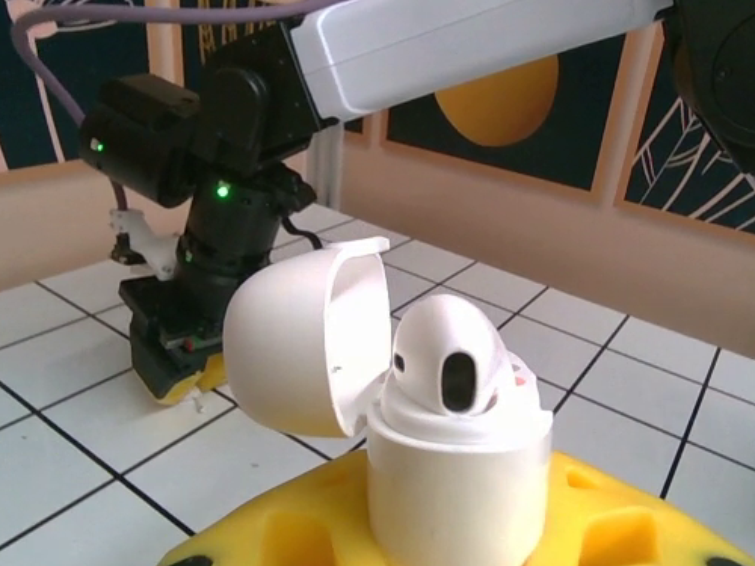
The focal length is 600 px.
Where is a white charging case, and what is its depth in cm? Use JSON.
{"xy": [456, 498], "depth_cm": 5.8}
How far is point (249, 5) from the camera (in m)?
0.737
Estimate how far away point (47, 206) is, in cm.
60.0
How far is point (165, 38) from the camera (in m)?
0.654
